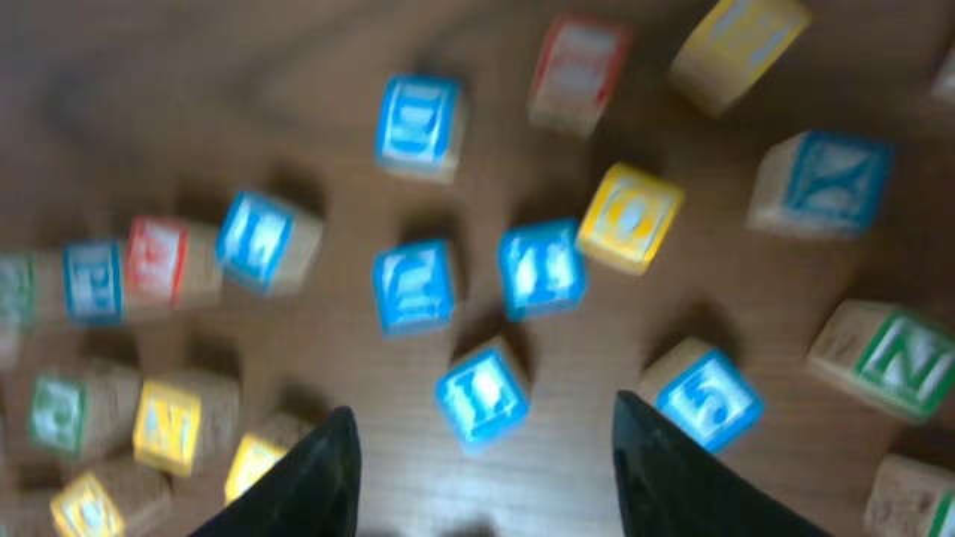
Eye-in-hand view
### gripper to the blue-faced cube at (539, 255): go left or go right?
right

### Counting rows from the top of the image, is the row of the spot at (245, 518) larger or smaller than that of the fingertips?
larger

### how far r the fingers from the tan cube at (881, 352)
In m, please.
0.17 meters

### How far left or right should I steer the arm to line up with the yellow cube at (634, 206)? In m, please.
right: 0.06 meters

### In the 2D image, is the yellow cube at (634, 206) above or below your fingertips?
above

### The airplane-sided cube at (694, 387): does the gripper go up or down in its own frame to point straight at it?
down

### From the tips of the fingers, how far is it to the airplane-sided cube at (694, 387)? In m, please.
0.12 meters

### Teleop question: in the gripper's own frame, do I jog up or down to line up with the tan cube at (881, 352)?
down

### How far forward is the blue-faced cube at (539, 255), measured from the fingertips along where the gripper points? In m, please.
0.10 meters

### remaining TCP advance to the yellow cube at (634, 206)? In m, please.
0.11 meters

